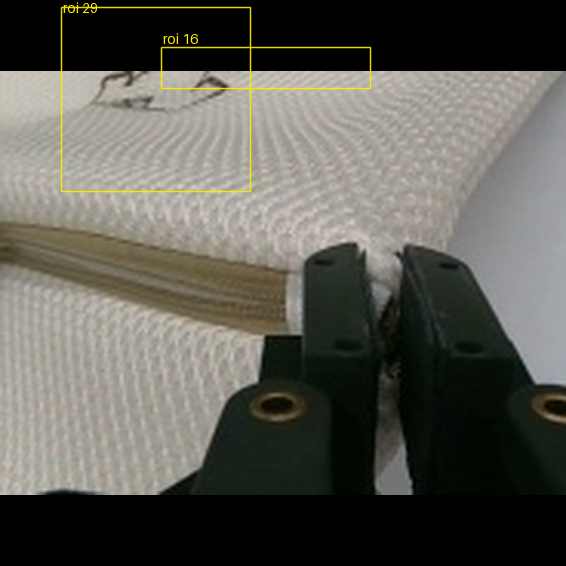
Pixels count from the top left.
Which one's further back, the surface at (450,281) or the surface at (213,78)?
surface at (213,78)
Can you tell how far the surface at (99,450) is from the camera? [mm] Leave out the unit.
154
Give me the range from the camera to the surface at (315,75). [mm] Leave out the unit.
253
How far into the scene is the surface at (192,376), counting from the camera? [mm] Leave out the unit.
149
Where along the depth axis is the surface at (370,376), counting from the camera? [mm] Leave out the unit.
80
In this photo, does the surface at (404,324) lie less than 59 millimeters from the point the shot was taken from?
No.
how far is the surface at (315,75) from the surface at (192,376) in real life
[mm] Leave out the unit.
148
